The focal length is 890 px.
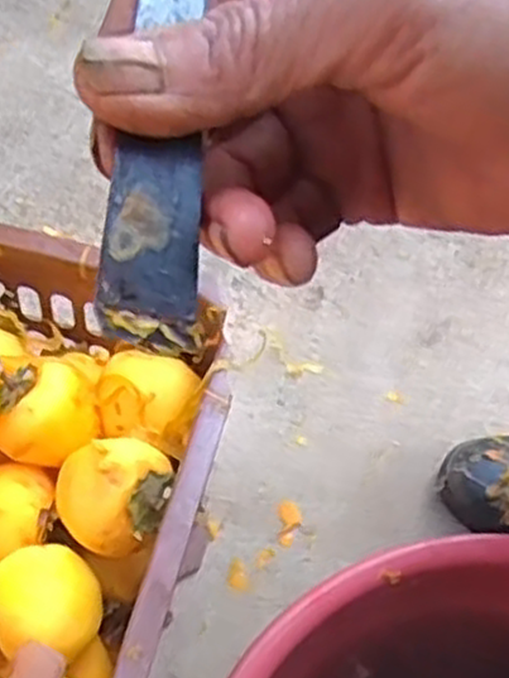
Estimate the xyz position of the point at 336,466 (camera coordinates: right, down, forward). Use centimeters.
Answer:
(6.3, 9.9, 68.1)

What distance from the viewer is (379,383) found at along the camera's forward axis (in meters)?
0.74

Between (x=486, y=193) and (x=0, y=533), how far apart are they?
12.76 inches

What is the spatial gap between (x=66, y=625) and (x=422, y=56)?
1.062 ft

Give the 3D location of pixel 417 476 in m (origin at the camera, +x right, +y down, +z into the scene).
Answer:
(0.125, 0.107, 0.686)

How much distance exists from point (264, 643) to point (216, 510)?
0.19 m

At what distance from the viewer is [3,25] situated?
94.1 centimetres

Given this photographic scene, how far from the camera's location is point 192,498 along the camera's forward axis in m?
0.41

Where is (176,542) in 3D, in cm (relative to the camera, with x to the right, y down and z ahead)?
(-3.6, 9.5, 40.2)

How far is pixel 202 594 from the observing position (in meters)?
0.61

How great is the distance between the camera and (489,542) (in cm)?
50.6

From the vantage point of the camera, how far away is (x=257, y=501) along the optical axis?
0.66m

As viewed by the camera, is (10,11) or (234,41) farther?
(10,11)

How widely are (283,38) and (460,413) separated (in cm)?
58.2

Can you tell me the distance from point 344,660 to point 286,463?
0.19 m

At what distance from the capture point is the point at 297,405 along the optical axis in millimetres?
710

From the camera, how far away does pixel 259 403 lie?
0.71m

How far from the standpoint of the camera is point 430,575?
50.5 cm

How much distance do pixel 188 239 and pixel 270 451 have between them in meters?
0.50
